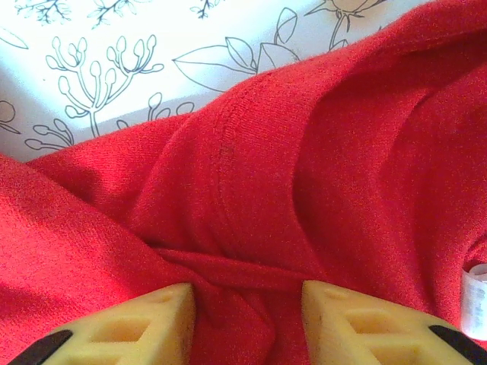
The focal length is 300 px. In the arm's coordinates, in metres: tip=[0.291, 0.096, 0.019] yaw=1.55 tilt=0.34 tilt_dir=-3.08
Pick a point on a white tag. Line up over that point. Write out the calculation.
White tag: at (475, 305)
Going straight down, the gripper lands at: (249, 295)
Error right in the picture: about 0.067 m
Error up in the picture: about -0.002 m
Picture right, in the arm's axes = (cos(yaw), sin(yaw)) = (cos(1.55), sin(1.55)) = (0.021, 1.000)
Picture up, in the arm's axes = (-sin(yaw), cos(yaw)) = (-1.000, 0.021)
Move = error right * picture right + error up * picture up = 0.067 * (0.021, 1.000) + (-0.002) * (-1.000, 0.021) = (0.003, 0.067) m
New position = tip + move = (0.291, 0.096) + (0.003, 0.067) = (0.294, 0.163) m
Length of the move = sqrt(0.003^2 + 0.067^2) = 0.067 m
Lined up before moving (within 0.02 m)? 0.067 >= 0.02, so no
